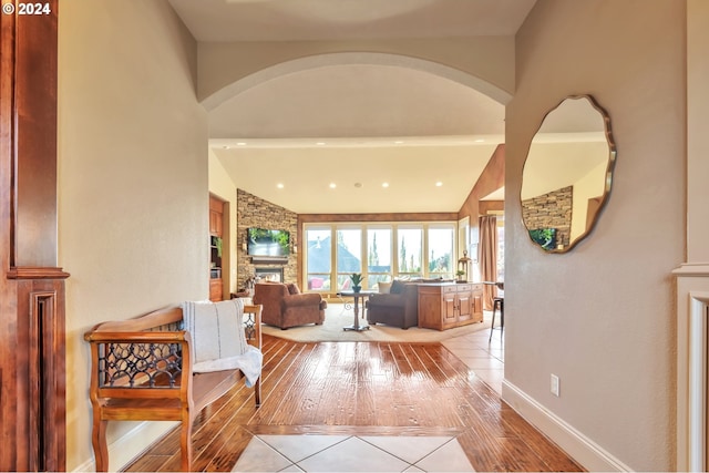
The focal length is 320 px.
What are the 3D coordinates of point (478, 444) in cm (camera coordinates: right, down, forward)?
(77, 131, 202)

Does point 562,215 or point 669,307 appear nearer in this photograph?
point 669,307

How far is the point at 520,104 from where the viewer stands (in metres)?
2.52

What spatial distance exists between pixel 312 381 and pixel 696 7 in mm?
3382

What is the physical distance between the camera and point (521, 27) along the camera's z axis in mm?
2482

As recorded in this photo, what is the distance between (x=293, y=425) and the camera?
224 cm

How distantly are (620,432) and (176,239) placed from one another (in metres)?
2.87

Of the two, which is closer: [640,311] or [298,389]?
[640,311]

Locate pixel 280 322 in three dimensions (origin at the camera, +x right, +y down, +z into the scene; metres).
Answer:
(-1.26, 1.48, 5.50)

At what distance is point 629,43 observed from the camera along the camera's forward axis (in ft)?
5.05

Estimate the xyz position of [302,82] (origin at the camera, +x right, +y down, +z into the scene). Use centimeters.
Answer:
(-58, -175, 365)

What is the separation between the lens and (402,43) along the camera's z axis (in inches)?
103

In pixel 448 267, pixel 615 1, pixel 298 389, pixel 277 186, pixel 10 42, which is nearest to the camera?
pixel 10 42

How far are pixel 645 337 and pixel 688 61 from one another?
3.76ft

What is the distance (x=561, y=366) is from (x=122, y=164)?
2.86 m

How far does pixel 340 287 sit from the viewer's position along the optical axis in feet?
32.1

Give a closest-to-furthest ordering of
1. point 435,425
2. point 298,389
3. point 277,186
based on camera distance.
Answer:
point 435,425 → point 298,389 → point 277,186

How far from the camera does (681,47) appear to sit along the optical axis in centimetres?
129

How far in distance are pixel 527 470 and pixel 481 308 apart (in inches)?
191

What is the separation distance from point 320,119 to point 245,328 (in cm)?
276

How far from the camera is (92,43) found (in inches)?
64.6

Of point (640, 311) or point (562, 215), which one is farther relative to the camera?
point (562, 215)

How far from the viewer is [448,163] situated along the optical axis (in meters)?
7.23
